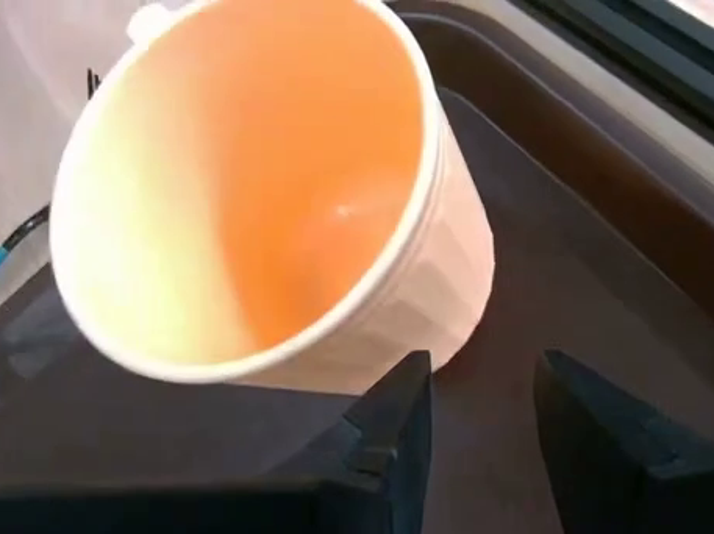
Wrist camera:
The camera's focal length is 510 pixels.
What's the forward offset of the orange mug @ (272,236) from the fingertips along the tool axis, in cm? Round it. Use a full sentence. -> Moving straight along its axis, the tool tip reaches the level of the orange mug @ (272,236) after 6 cm.
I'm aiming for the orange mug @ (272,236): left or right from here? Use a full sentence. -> Aligning the TCP with the orange mug @ (272,236) requires a shift to the left.
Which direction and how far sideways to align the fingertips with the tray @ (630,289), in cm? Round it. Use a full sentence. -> I need to move sideways to line up with the tray @ (630,289), and the move is 5 cm right.
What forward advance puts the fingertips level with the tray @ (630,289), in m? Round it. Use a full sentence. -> The along-axis distance from the fingertips to the tray @ (630,289) works out to 0.06 m.
